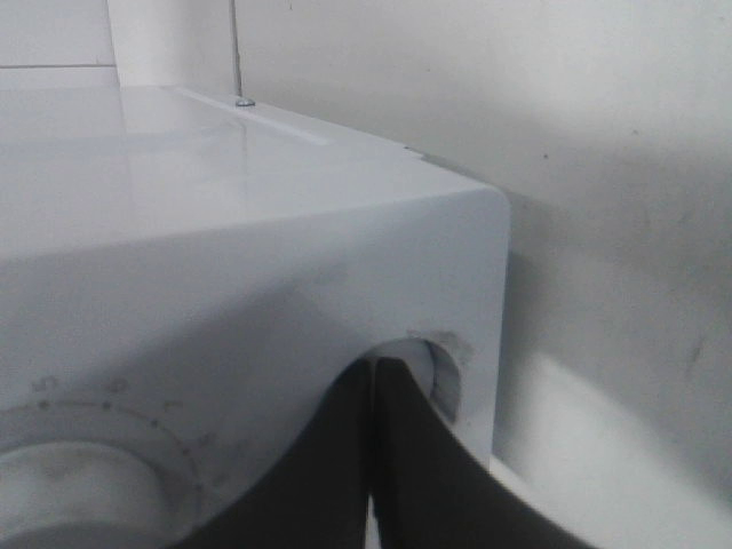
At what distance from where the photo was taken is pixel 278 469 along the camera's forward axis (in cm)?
7.7

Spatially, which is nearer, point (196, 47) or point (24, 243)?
point (24, 243)

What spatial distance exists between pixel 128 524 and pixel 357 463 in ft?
0.103

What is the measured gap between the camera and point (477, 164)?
0.150 metres

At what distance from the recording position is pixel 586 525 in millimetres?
136

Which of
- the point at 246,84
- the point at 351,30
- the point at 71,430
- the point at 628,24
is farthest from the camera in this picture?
the point at 246,84

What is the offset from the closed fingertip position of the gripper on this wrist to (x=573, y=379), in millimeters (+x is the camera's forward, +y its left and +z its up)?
(12, -47, 2)

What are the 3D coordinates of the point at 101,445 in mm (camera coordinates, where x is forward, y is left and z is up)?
(86, 39, -29)

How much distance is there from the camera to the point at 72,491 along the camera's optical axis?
0.251 ft

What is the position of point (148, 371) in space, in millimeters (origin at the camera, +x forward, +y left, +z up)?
(88, 33, -18)

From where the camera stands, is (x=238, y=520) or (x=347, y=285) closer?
(x=238, y=520)

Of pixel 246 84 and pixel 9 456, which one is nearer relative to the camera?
pixel 9 456

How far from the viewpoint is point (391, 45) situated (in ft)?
0.591

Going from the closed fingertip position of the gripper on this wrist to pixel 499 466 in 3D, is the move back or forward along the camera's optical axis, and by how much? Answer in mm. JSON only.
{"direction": "forward", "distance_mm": 40}

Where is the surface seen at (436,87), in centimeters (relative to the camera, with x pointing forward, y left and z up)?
(16.2, -2.0, 4.7)

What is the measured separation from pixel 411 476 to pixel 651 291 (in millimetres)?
63

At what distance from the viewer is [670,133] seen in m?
0.101

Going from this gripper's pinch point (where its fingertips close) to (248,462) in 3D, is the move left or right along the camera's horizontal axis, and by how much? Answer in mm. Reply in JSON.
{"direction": "left", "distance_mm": 21}

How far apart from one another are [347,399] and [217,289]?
0.029 meters

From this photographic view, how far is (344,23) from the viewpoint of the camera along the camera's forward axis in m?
0.207

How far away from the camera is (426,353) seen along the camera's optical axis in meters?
0.116

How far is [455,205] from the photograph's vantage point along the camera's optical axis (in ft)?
0.355

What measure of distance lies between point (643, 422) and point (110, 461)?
0.099 metres

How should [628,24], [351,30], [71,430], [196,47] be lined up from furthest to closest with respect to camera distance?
[196,47] → [351,30] → [628,24] → [71,430]

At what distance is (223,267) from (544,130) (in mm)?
78

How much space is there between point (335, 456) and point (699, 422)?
70 mm

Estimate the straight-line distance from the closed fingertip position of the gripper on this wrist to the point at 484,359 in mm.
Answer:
27
